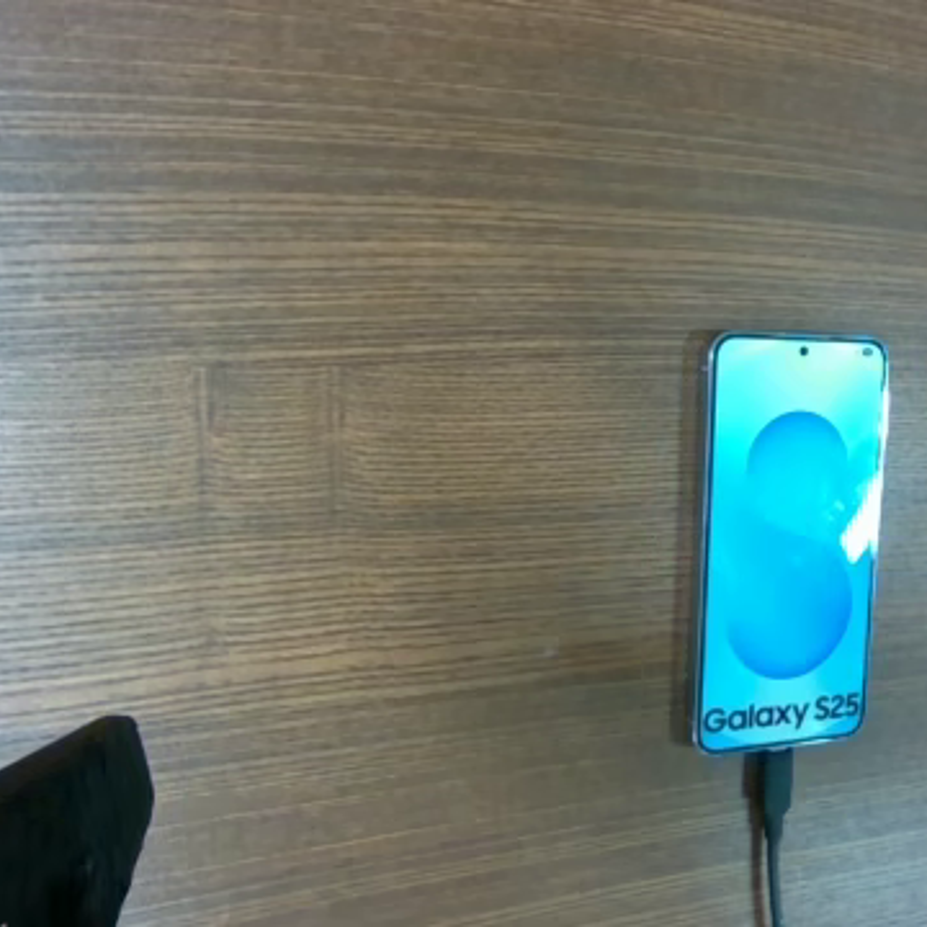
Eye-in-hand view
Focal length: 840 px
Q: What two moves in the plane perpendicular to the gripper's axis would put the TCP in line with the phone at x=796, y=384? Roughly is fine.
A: 8 cm right and 3 cm down
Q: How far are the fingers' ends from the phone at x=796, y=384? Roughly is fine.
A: About 22 cm
